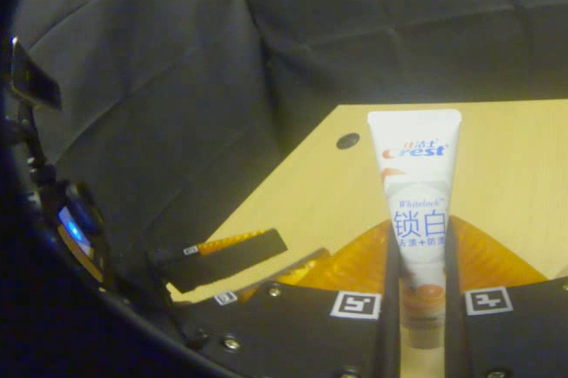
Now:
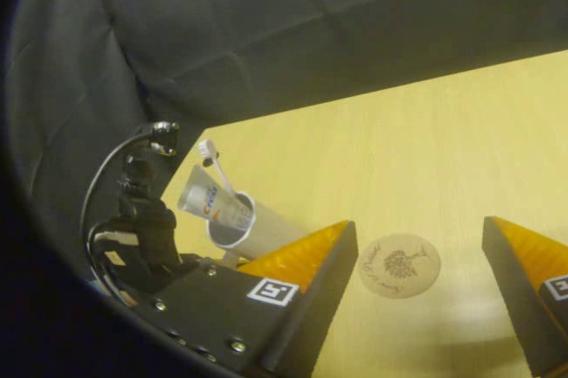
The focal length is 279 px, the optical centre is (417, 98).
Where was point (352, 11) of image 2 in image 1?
[547, 10]
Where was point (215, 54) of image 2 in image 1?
[370, 28]
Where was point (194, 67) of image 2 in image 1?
[339, 38]
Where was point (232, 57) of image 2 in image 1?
[392, 35]
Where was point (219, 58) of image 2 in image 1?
[375, 33]
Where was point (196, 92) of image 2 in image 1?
[334, 64]
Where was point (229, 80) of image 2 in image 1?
[381, 58]
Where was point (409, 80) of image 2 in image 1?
out of view
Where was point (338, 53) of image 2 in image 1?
[520, 51]
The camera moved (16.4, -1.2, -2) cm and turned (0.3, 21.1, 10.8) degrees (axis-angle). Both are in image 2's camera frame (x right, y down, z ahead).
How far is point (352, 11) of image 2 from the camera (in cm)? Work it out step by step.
Same point in image 1: (547, 10)
Lens distortion: too large to triangulate
Depth ~ 55.7 cm
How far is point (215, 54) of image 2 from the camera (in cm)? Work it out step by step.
Same point in image 1: (370, 28)
Lens distortion: too large to triangulate
Depth ~ 60.0 cm
